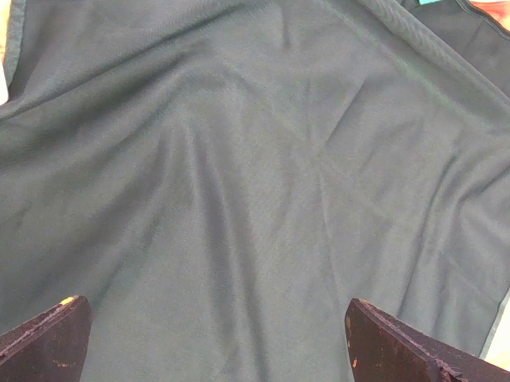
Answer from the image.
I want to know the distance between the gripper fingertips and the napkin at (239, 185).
It's 15.7 cm.
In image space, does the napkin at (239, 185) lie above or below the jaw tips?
The napkin at (239, 185) appears above the jaw tips in the photo.
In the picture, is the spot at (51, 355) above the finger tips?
No.
